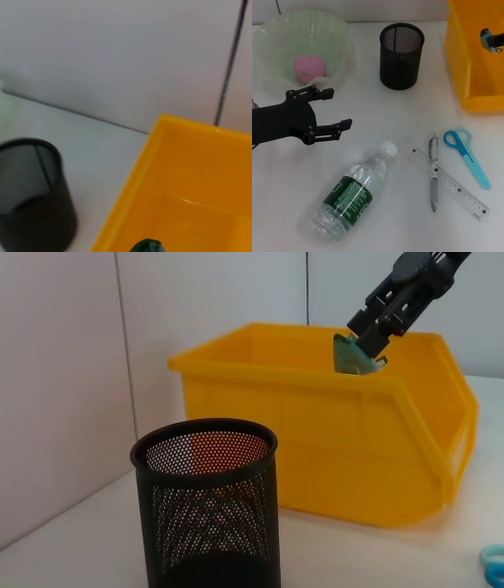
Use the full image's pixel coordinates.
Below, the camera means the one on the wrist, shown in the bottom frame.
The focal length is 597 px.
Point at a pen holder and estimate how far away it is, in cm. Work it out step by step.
Location: (206, 519)
Edge pixels: (141, 519), (278, 516)
Span in pixels = sqrt((278 - 141)^2 + (519 - 516)^2) = 137 px
Real span: about 7.7 cm
Distance from the camera = focal length * real span / span in pixels = 597 * 7.7 / 137 = 33.6 cm
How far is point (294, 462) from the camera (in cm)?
45.2
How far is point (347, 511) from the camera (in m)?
0.450
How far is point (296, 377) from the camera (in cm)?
42.0
